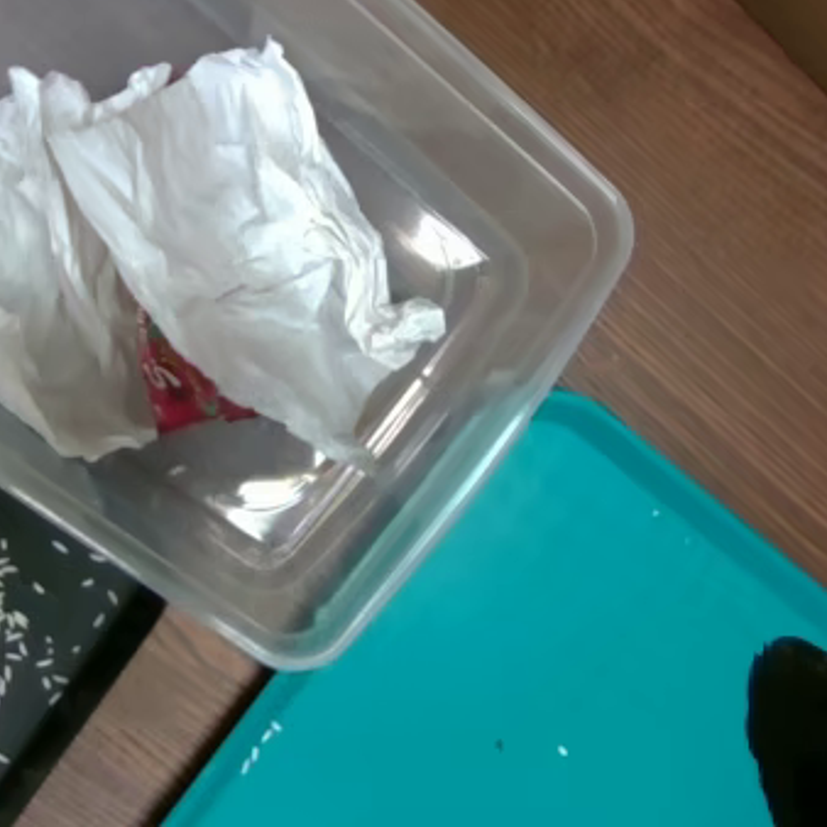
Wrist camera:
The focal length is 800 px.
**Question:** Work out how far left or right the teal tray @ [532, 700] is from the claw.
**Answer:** Right 2.8 inches

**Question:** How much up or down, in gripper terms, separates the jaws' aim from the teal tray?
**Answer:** Down 8.4 inches

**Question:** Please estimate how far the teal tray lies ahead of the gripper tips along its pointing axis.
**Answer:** 7.5 inches

